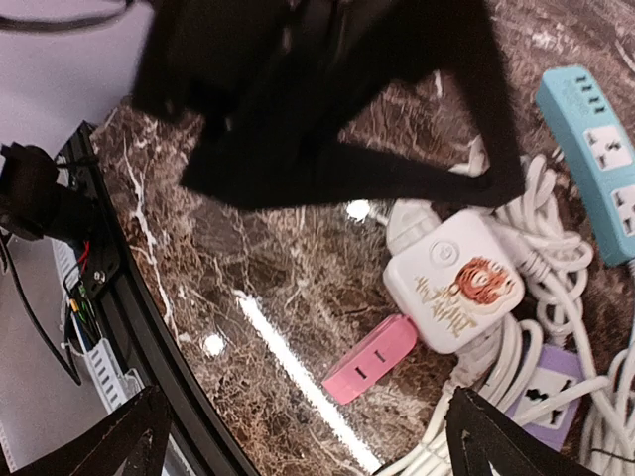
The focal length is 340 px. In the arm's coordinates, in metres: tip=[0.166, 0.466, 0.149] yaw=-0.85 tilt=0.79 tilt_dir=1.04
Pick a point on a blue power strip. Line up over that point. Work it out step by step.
Blue power strip: at (580, 118)
Going straight down, the gripper lands at: (354, 382)
Error right in the image ≈ 0.177 m
Error up in the image ≈ 0.161 m
Image right, in the arm's axes = (cos(yaw), sin(yaw)) = (cos(-0.85), sin(-0.85)) = (0.660, -0.751)
Image up, in the arm's axes = (-sin(yaw), cos(yaw)) = (0.751, 0.660)
Move = error right · image right + error up · image up = 0.177 · (0.660, -0.751) + 0.161 · (0.751, 0.660) = (0.238, -0.027) m
Target = tip + move = (0.166, 0.466) + (0.238, -0.027) = (0.404, 0.439) m
Length of the move = √(0.238² + (-0.027)²) = 0.240 m
Lined up to begin with (within 0.02 m)? 0.240 ≥ 0.02, so no
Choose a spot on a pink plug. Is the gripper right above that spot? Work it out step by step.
Pink plug: at (391, 341)
Going straight down, the gripper lands at: (354, 382)
Error right in the image ≈ 0.019 m
Error up in the image ≈ 0.020 m
Image right, in the arm's axes = (cos(yaw), sin(yaw)) = (cos(-0.85), sin(-0.85)) = (0.660, -0.751)
Image up, in the arm's axes = (-sin(yaw), cos(yaw)) = (0.751, 0.660)
Move = error right · image right + error up · image up = 0.019 · (0.660, -0.751) + 0.020 · (0.751, 0.660) = (0.028, -0.001) m
Target = tip + move = (0.166, 0.466) + (0.028, -0.001) = (0.194, 0.465) m
Length of the move = √(0.028² + (-0.001)²) = 0.028 m
Lined up (within 0.02 m)? 0.028 ≥ 0.02, so no
